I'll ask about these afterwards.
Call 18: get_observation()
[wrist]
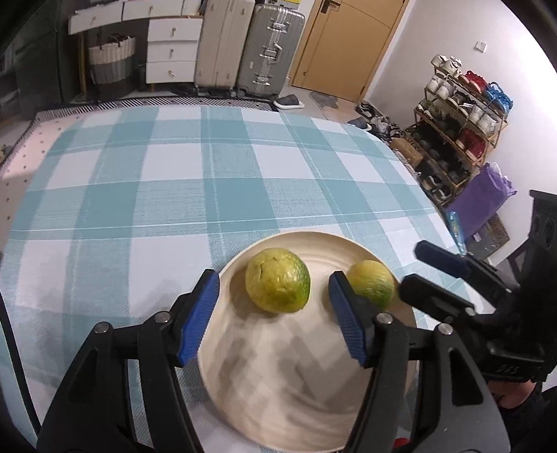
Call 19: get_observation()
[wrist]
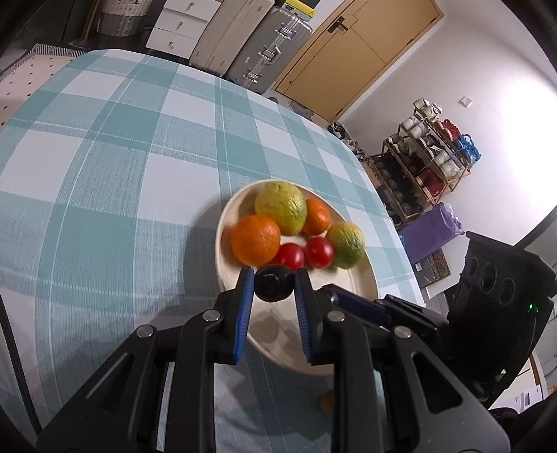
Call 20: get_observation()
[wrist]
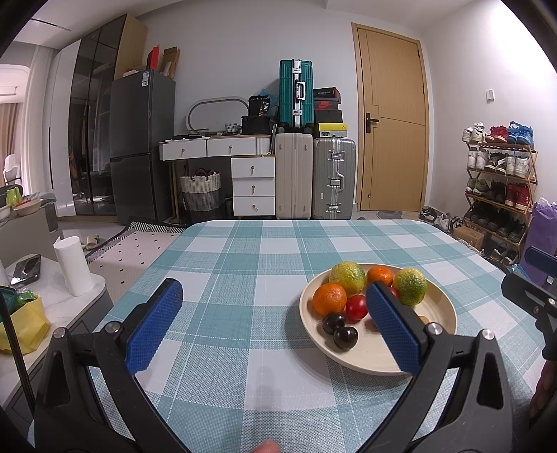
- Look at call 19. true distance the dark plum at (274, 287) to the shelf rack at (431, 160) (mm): 2146
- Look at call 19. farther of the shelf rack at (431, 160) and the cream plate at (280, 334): shelf rack
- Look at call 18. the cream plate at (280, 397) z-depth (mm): 167
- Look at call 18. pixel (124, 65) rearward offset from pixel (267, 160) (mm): 741
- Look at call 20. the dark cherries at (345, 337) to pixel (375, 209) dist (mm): 3129
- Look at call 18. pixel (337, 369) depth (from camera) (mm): 197
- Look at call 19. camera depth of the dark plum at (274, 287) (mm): 126
